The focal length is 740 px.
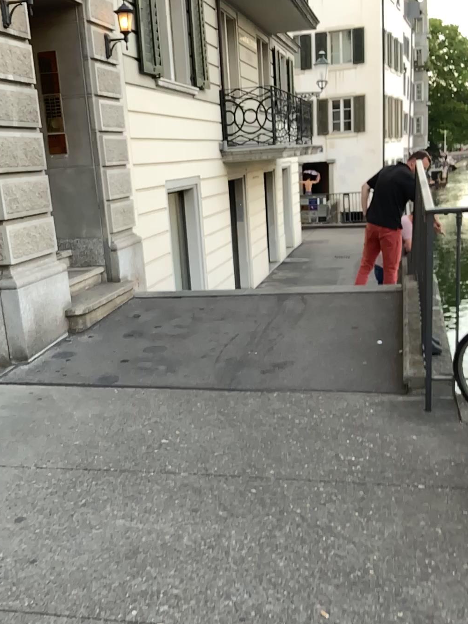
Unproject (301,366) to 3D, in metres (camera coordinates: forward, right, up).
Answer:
(4.94, 0.45, -0.36)

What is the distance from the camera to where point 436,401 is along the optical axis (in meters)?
4.36

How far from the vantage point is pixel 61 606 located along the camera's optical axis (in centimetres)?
244

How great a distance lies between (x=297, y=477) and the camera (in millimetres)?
3378

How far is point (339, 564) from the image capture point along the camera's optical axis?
8.64ft

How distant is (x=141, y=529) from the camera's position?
2933 mm

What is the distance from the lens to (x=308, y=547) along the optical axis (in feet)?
9.06

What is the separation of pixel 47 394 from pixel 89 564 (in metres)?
2.19

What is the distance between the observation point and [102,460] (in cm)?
365

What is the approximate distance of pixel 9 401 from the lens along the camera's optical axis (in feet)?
15.3

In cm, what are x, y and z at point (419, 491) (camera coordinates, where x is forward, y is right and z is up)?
(319, 80, -78)

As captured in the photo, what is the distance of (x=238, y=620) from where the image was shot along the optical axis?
7.66 ft

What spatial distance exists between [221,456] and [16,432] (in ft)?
4.09

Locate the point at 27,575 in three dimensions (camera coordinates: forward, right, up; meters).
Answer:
(2.64, -0.75, -0.95)
